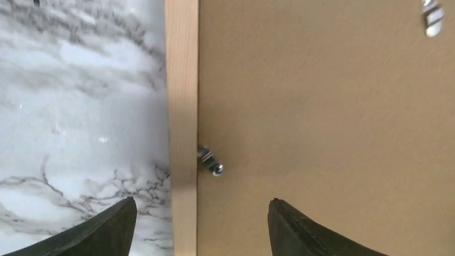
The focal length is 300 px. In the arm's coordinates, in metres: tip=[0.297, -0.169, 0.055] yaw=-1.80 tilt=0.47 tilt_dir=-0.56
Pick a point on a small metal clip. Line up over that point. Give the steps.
Small metal clip: pixel (208, 161)
Spot straight below the gripper: (198, 183)
Offset right in the image ≈ 0.008 m
Offset up in the image ≈ 0.009 m
Image right, in the arm's axes = (cos(yaw), sin(yaw)) = (cos(-1.80), sin(-1.80)) = (-0.227, -0.974)
Image up, in the arm's axes = (-sin(yaw), cos(yaw)) = (0.974, -0.227)
Move = offset right · image right + offset up · image up = 0.008 · (-0.227, -0.974) + 0.009 · (0.974, -0.227) = (0.007, -0.010) m
Goal = tip + move = (0.297, -0.169) + (0.007, -0.010) = (0.304, -0.179) m
Length of the move = √(0.007² + (-0.010)²) = 0.012 m
Lined up before moving (within 0.02 m)? 0.012 < 0.02, so yes
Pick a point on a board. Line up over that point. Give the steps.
Board: pixel (312, 99)
Spot straight below the gripper: (198, 183)
Offset right in the image ≈ 0.071 m
Offset up in the image ≈ 0.044 m
Image right, in the arm's axes = (cos(yaw), sin(yaw)) = (cos(-1.80), sin(-1.80)) = (-0.227, -0.974)
Image up, in the arm's axes = (-sin(yaw), cos(yaw)) = (0.974, -0.227)
Move = offset right · image right + offset up · image up = 0.071 · (-0.227, -0.974) + 0.044 · (0.974, -0.227) = (0.027, -0.079) m
Goal = tip + move = (0.297, -0.169) + (0.027, -0.079) = (0.324, -0.248) m
Length of the move = √(0.027² + (-0.079)²) = 0.083 m
Lined up before moving (within 0.02 m)? 0.083 ≥ 0.02, so no
